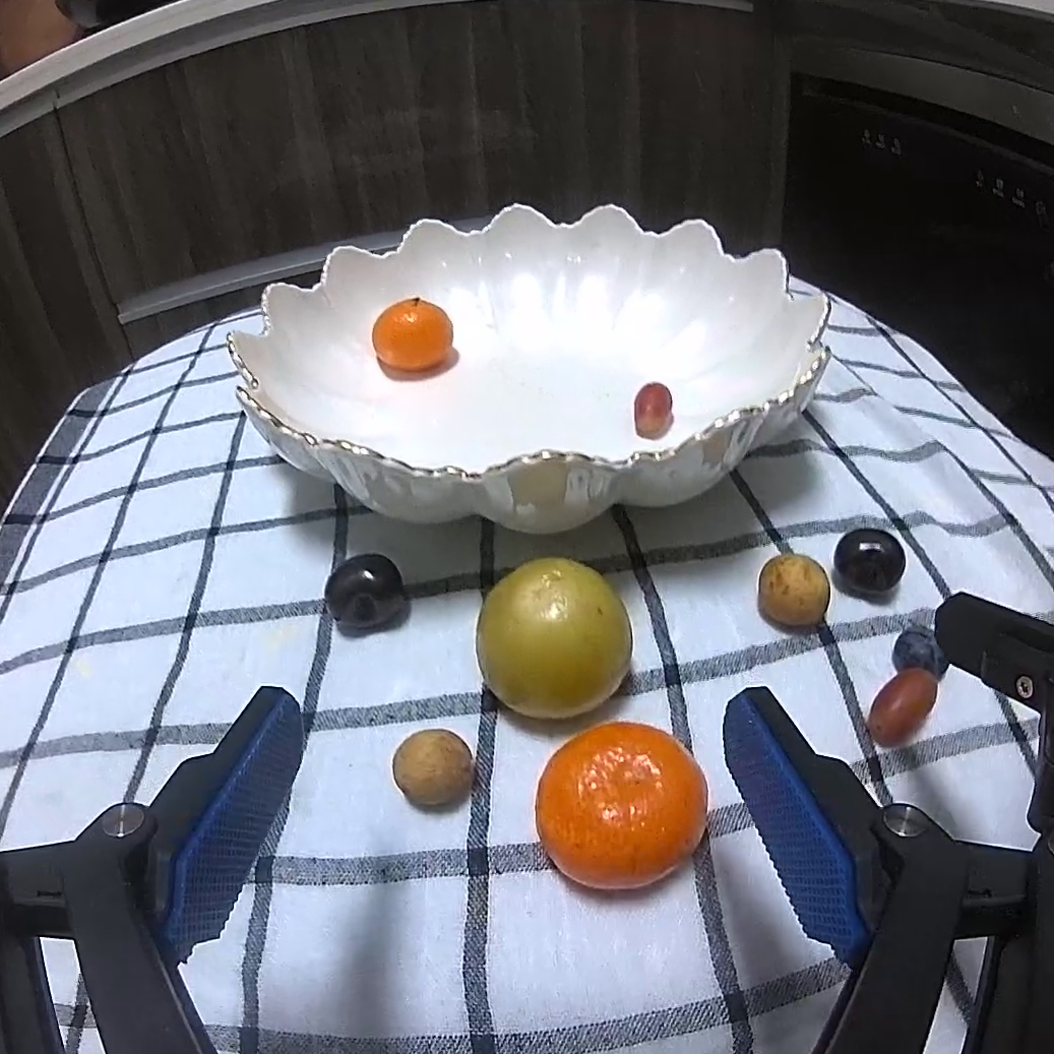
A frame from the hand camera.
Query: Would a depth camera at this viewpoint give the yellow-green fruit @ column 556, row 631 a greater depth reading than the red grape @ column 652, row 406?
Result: no
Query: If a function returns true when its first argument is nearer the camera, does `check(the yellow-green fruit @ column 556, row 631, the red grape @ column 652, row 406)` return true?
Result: yes
